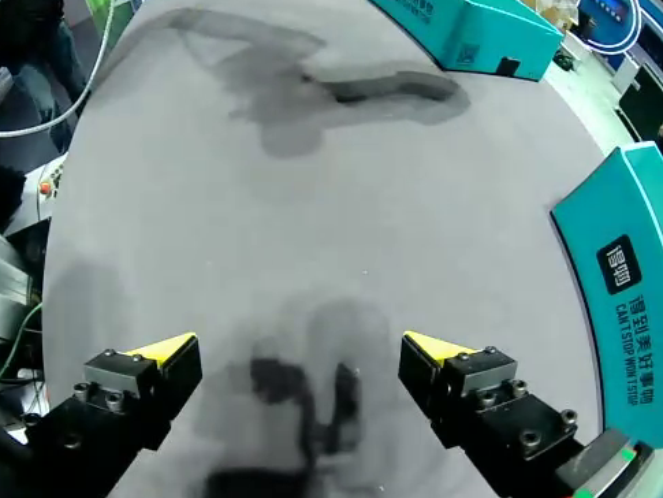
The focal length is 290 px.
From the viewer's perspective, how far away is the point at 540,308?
0.837 feet

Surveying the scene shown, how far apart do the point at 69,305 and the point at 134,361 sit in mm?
263

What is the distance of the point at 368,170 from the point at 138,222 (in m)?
0.25

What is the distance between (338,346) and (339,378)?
2.7cm

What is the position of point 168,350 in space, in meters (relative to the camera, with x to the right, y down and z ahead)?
(-0.053, 0.035, 0.082)

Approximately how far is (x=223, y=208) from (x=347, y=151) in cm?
14.7

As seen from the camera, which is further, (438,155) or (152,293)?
(438,155)

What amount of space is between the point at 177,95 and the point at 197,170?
161 millimetres

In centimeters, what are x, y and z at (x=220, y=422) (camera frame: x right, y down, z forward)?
(-8.5, 14.3, 19.3)

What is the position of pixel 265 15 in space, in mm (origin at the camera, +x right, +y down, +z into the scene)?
(-121, -479, 443)

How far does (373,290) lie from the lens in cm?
24.9

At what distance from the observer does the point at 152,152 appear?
287 mm

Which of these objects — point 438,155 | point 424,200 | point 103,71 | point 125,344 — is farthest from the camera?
point 103,71

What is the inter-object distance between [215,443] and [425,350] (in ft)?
0.66

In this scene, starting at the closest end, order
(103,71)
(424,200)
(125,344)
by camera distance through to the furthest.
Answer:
1. (125,344)
2. (424,200)
3. (103,71)

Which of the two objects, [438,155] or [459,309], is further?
[438,155]

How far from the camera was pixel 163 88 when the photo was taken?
1.097 feet

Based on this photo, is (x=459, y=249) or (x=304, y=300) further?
(x=459, y=249)

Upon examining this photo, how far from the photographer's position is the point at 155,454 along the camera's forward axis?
0.17 meters

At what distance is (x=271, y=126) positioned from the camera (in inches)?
12.29

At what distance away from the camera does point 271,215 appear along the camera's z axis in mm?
268

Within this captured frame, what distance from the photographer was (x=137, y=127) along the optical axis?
0.30m

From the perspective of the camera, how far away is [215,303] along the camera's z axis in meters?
0.23
